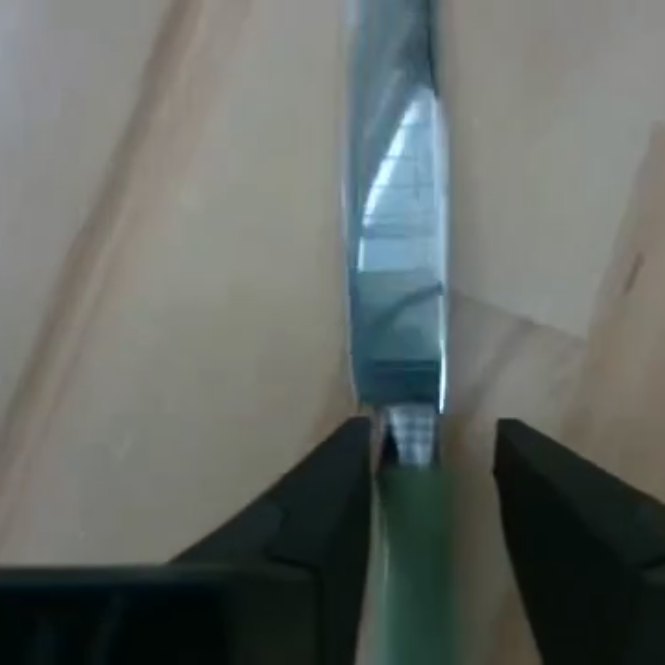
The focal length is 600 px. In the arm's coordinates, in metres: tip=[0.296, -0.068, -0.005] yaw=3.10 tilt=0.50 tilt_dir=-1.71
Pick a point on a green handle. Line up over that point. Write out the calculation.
Green handle: at (412, 544)
Spot straight below the gripper: (435, 442)
Gap right in the image ≈ -0.005 m
Gap up in the image ≈ -0.017 m
Image right, in the arm's axes = (cos(yaw), sin(yaw)) = (cos(3.10), sin(3.10)) = (-0.999, 0.042)
Image up, in the arm's axes = (-sin(yaw), cos(yaw)) = (-0.042, -0.999)
Move = gap right × image right + gap up × image up = -0.005 × (-0.999, 0.042) + (-0.017) × (-0.042, -0.999) = (0.006, 0.017) m
Target = tip + move = (0.296, -0.068) + (0.006, 0.017) = (0.302, -0.051) m
Distance to move = √(0.006² + 0.017²) = 0.018 m
Lined up before moving (within 0.02 m)? 0.018 < 0.02, so yes
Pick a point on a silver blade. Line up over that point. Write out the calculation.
Silver blade: at (398, 278)
Spot straight below the gripper: (435, 442)
Gap right in the image ≈ -0.007 m
Gap up in the image ≈ 0.029 m
Image right, in the arm's axes = (cos(yaw), sin(yaw)) = (cos(3.10), sin(3.10)) = (-0.999, 0.042)
Image up, in the arm's axes = (-sin(yaw), cos(yaw)) = (-0.042, -0.999)
Move = gap right × image right + gap up × image up = -0.007 × (-0.999, 0.042) + 0.029 × (-0.042, -0.999) = (0.006, -0.029) m
Target = tip + move = (0.296, -0.068) + (0.006, -0.029) = (0.302, -0.097) m
Distance to move = √(0.006² + (-0.029)²) = 0.030 m
Lined up before moving (within 0.02 m)? 0.030 ≥ 0.02, so no
